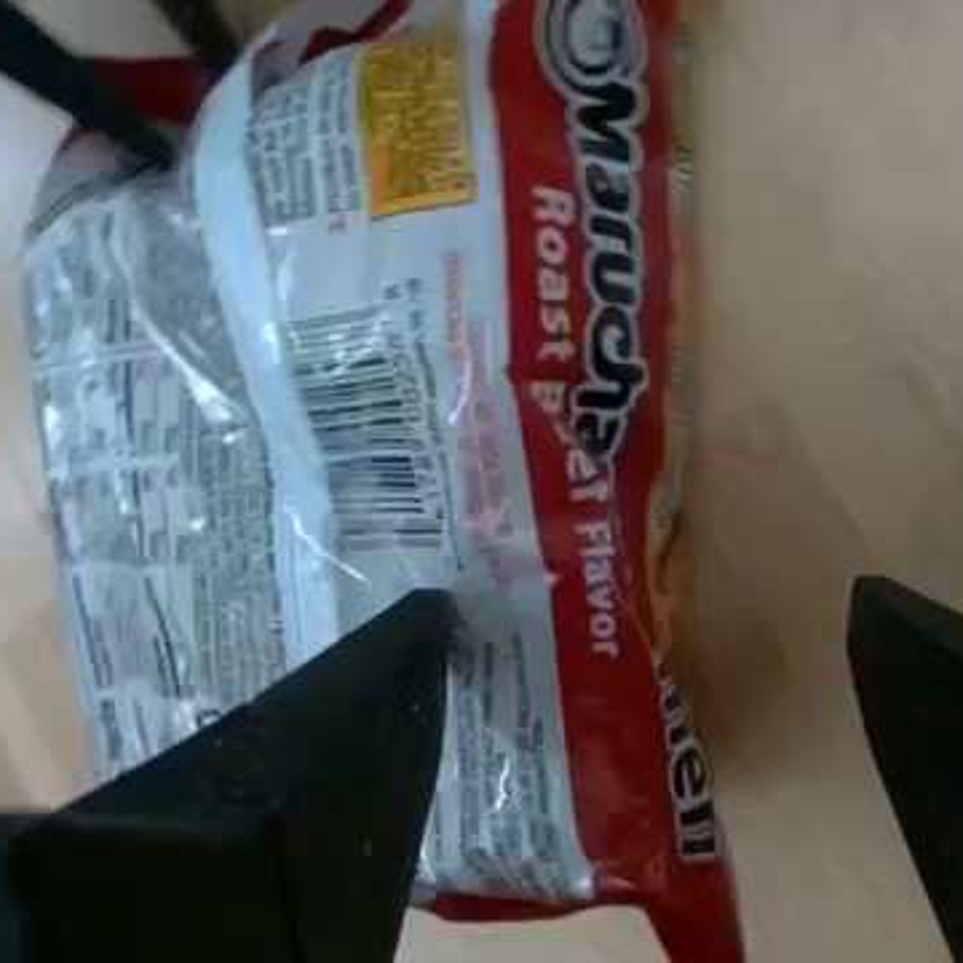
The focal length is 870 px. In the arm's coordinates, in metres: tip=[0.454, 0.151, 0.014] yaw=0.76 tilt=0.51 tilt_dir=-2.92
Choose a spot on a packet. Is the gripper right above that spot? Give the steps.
Packet: at (351, 458)
Going straight down, the gripper lands at: (649, 630)
Error right in the image: about -0.033 m
Error up in the image: about 0.022 m
Image right, in the arm's axes = (cos(yaw), sin(yaw)) = (cos(0.76), sin(0.76)) = (0.725, 0.689)
Image up, in the arm's axes = (-sin(yaw), cos(yaw)) = (-0.689, 0.725)
Move = error right * image right + error up * image up = -0.033 * (0.725, 0.689) + 0.022 * (-0.689, 0.725) = (-0.039, -0.007) m
Target = tip + move = (0.454, 0.151) + (-0.039, -0.007) = (0.415, 0.144) m
Distance to move = sqrt((-0.039)^2 + (-0.007)^2) = 0.040 m
Lined up (within 0.02 m)? 0.040 >= 0.02, so no
